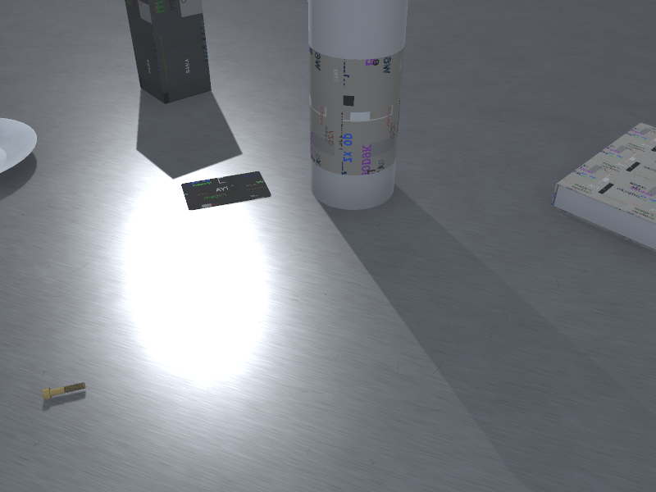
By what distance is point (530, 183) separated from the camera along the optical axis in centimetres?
68.7

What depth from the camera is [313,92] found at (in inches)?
23.43

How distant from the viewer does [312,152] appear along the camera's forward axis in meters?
0.636

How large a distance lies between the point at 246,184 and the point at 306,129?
0.147 metres

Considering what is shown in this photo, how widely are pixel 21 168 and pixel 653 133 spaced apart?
708 mm

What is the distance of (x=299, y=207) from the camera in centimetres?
64.7

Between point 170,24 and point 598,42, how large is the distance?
0.687 metres

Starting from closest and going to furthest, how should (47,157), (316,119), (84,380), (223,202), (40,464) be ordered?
(40,464)
(84,380)
(316,119)
(223,202)
(47,157)

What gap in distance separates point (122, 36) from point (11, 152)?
41.4 centimetres

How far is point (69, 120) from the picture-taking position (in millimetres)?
804

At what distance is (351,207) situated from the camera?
0.643m

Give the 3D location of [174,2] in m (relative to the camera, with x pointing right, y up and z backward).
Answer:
(-0.189, 0.300, -0.787)

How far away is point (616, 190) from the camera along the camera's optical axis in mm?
623

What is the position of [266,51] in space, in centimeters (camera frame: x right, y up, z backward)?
(-9.6, 30.7, -100.7)

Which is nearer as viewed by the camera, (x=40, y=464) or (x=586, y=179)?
(x=40, y=464)

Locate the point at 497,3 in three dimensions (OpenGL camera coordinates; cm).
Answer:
(32.3, 46.2, -121.7)

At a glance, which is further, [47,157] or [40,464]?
[47,157]

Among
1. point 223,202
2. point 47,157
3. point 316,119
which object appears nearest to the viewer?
point 316,119

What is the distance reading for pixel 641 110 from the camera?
83.6cm

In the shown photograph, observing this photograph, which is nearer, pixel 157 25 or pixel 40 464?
pixel 40 464

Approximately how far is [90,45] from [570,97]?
0.736 meters

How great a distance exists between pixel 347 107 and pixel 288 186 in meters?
0.132

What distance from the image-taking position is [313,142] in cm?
62.7
